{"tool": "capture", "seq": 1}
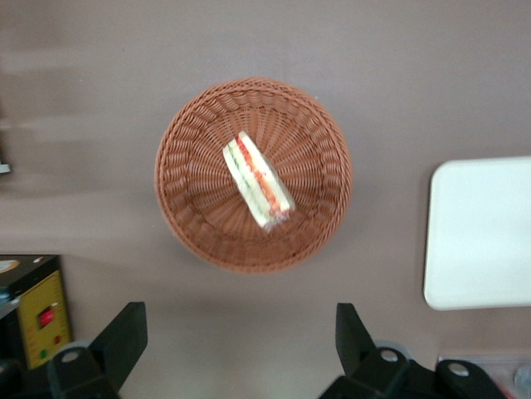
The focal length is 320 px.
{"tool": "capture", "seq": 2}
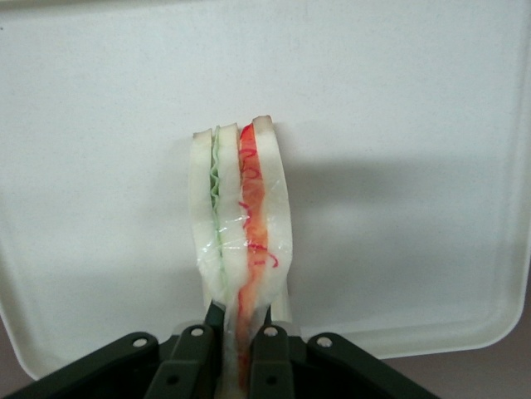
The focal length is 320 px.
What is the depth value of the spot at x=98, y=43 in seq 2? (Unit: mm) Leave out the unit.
190
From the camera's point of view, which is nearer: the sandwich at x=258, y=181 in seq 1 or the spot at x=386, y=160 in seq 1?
sandwich at x=258, y=181 in seq 1
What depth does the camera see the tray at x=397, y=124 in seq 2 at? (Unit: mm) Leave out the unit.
208
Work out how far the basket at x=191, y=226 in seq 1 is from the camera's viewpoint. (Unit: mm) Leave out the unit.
523
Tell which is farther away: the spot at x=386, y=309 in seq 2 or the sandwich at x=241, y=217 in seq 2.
spot at x=386, y=309 in seq 2
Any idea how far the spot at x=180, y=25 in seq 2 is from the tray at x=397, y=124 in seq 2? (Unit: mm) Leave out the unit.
148
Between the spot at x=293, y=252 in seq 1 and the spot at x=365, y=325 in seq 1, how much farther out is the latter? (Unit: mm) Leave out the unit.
82
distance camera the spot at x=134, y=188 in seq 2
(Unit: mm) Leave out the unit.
215
